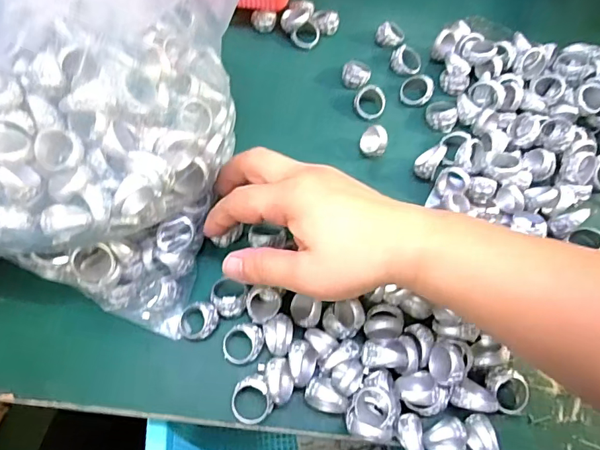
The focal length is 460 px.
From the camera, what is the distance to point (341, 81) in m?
0.387

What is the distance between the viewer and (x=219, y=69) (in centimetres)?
31.7

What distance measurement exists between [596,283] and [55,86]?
27.3cm

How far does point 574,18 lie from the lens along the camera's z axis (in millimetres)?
431

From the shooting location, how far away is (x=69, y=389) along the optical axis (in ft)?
0.893

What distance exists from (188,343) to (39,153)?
0.138 m

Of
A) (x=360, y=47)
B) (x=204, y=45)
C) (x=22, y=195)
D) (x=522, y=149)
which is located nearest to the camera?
(x=22, y=195)

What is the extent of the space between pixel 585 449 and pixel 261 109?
31.0 centimetres

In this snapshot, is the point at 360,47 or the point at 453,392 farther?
the point at 360,47

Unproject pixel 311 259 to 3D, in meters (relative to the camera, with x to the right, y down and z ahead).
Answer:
(0.006, 0.017, 0.233)

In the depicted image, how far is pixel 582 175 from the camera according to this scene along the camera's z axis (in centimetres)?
34.3

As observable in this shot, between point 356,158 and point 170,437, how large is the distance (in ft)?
0.754

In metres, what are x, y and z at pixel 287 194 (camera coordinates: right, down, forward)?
(-0.007, -0.016, 0.243)

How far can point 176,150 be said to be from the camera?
0.879 ft

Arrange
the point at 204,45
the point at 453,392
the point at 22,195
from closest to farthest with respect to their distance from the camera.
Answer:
the point at 22,195, the point at 453,392, the point at 204,45

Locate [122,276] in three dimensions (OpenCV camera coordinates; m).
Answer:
(-0.108, 0.031, 0.282)

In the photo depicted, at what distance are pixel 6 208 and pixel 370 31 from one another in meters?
0.327

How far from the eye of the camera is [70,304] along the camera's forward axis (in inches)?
11.49

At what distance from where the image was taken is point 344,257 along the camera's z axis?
23.1 centimetres

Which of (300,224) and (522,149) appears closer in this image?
(300,224)

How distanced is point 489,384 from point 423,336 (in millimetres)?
49

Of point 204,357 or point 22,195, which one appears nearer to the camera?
point 22,195

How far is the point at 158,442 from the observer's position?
0.913 ft
